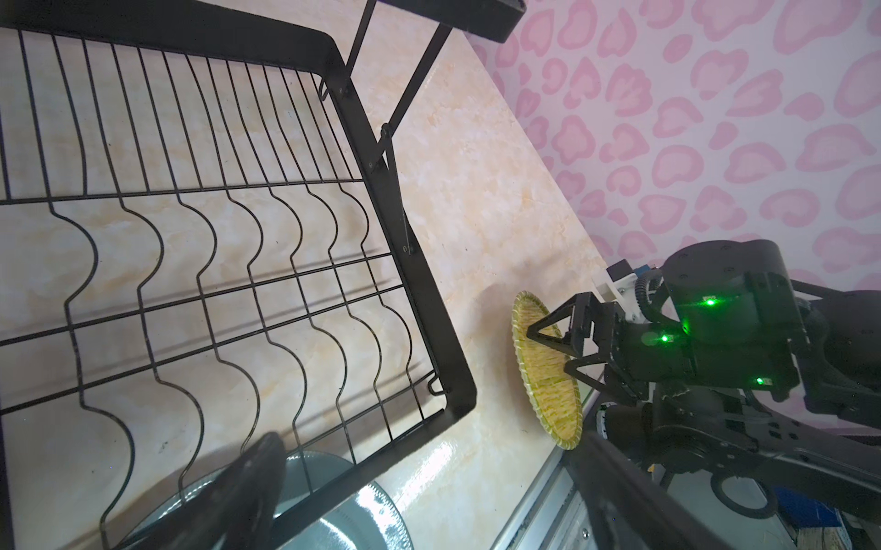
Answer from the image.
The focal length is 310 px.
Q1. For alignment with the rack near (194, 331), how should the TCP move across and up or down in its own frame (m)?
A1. 0.181 m to the left, 0.057 m down.

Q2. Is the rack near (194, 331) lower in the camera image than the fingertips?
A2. No.

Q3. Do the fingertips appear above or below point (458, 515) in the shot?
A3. Above.

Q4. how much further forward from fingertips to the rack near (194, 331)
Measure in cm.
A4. 13.8 cm.

